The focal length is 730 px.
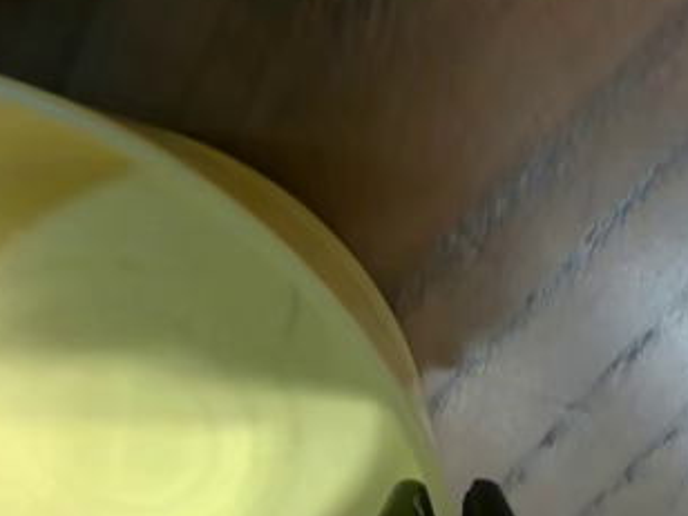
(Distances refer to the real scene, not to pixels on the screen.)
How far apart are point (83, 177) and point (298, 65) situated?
0.111ft

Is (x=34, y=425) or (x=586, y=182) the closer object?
(x=586, y=182)

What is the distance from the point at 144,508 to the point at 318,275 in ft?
0.186

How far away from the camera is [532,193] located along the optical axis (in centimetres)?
10.1

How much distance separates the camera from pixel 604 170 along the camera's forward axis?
0.099m

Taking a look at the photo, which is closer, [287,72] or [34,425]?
[287,72]

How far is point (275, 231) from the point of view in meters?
0.098

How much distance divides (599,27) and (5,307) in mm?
95

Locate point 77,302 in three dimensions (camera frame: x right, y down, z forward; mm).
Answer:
(-39, 7, 114)

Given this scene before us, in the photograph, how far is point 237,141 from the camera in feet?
0.341

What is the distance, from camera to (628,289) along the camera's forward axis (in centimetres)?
10.5

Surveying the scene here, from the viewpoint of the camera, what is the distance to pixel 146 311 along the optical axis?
113 mm

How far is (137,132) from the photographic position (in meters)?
0.101

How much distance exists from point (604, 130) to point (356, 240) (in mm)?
38

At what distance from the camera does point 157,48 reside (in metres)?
0.101

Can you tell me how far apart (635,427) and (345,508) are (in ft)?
0.162

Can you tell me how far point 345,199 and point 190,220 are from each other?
22 millimetres

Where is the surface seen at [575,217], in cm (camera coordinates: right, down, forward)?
(3.4, -0.6, 10.2)

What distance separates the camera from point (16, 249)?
4.42 inches

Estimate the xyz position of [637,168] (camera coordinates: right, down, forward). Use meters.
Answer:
(0.042, -0.013, 0.098)
